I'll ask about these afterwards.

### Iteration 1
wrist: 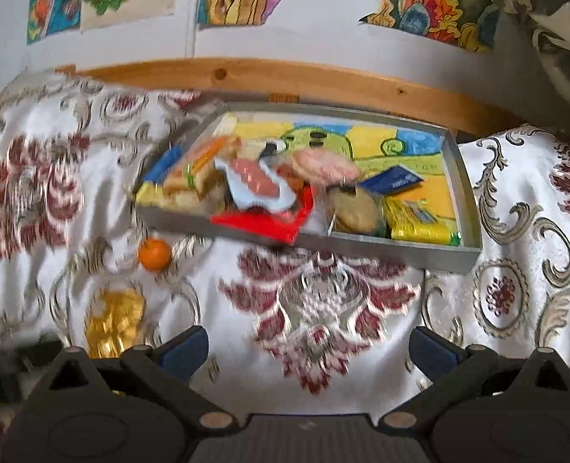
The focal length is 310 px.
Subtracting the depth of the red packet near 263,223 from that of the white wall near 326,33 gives 186 millimetres.
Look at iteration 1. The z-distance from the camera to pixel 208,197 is 311 millimetres.
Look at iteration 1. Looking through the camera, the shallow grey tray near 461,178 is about 327 millimetres away.

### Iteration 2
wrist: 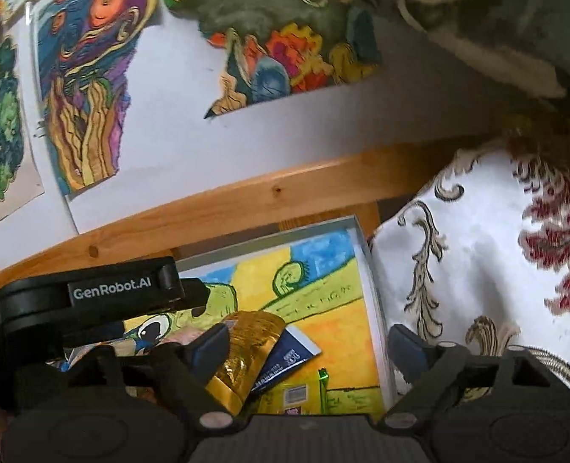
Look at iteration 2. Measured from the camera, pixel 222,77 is 375 millimetres away.
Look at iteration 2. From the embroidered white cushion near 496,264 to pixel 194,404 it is 189 millimetres.
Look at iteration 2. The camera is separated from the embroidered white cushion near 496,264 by 166 millimetres.
